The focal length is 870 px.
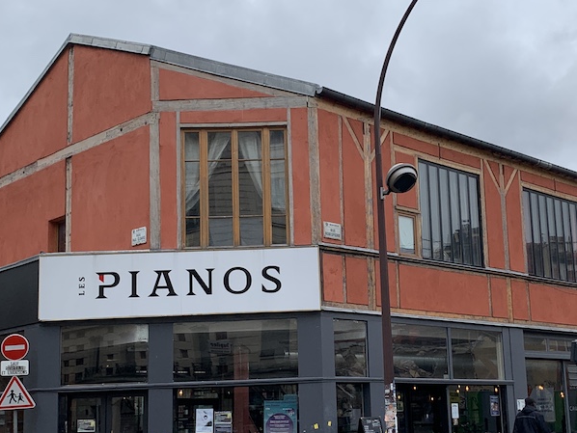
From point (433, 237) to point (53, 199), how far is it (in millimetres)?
8054

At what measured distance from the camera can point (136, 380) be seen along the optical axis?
1520 cm

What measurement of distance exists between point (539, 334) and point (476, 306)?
2622mm

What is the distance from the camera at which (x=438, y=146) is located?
18681 mm

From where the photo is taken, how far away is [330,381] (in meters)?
15.0

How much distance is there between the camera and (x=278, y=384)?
49.4 feet

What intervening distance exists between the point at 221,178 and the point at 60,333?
3.96 metres

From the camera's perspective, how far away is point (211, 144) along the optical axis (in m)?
16.3

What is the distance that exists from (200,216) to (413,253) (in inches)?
174

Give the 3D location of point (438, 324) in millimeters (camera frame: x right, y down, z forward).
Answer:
(3049, 2192, 17427)

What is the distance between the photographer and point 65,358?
15.5m

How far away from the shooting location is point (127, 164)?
16.7 meters

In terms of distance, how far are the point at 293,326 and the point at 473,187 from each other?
6.23 meters

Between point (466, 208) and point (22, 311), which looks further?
point (466, 208)

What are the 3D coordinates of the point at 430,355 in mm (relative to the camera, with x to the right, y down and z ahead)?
(2848, 2777, 17134)

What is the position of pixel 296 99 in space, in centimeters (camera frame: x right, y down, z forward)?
(17, -214, 1624)

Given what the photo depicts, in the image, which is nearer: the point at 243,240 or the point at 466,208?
the point at 243,240

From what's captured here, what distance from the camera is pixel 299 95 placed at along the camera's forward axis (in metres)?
16.2

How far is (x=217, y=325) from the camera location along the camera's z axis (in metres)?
15.4

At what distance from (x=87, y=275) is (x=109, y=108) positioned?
3.71 m
